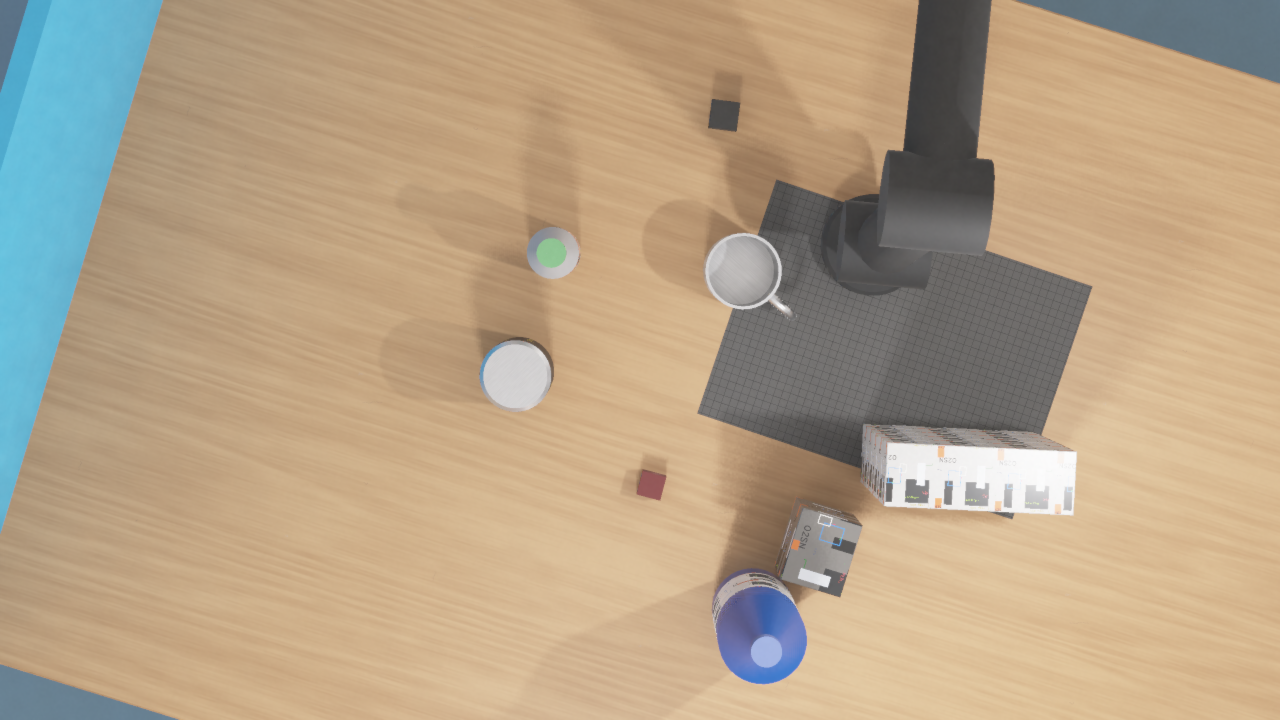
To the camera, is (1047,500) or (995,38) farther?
(995,38)

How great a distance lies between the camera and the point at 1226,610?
2925 mm

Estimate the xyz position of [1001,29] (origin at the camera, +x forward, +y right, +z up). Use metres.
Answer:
(2.899, 0.385, 0.352)

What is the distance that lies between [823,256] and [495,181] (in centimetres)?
35.9

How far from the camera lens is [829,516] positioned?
2.80 m

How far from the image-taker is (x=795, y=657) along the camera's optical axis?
8.777 ft

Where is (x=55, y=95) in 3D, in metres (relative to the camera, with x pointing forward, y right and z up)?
(2.537, -0.545, 0.247)

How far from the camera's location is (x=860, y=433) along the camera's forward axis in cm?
291.6

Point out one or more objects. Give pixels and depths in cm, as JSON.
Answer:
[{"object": "bottle", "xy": [758, 626], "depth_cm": 264.7}, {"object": "box", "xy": [818, 547], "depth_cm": 279.9}]

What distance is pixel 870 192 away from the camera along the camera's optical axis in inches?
114.40

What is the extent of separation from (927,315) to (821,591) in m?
0.33

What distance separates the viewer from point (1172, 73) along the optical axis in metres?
2.90

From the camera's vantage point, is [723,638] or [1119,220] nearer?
[723,638]

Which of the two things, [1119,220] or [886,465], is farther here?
[1119,220]

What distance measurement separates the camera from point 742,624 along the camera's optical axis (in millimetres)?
2663

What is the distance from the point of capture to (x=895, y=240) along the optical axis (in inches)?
90.41

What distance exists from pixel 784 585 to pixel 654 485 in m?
0.17

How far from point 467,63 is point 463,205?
0.496 feet
